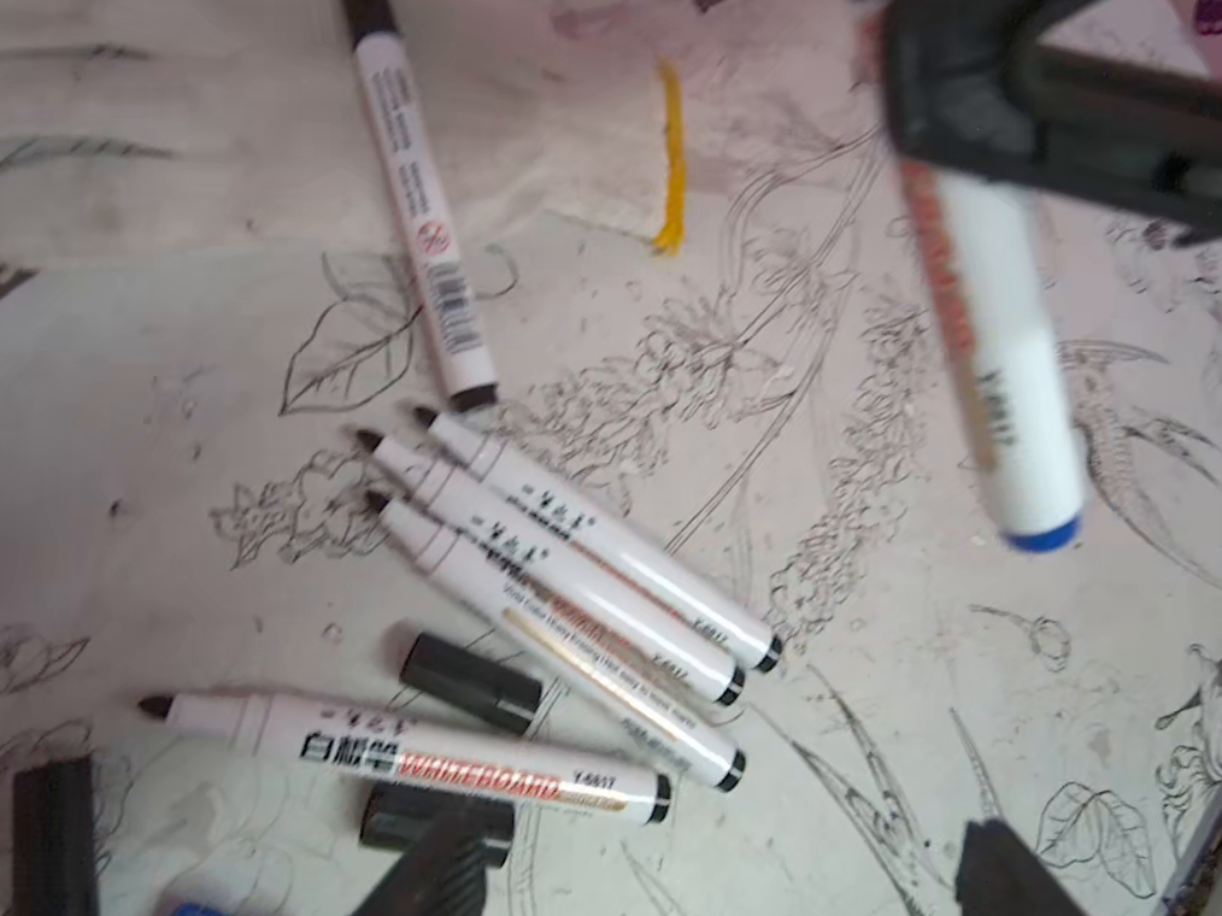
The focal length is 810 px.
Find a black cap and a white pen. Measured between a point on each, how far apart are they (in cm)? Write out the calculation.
Black cap: at (447, 673), depth ≈ 20.4 cm
White pen: at (488, 457), depth ≈ 22.4 cm
Gap across the image ≈ 5.0 cm
Depth gap = 22.4 - 20.4 = 2.0 cm
Distance = sqrt(gap across the image^2 + depth gap^2) = sqrt(5.0^2 + 2.0^2) = 5.4 cm
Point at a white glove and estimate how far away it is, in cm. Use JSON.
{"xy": [223, 84], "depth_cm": 21.9}
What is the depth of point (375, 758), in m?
0.19
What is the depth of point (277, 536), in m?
0.20
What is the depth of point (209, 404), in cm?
20.4
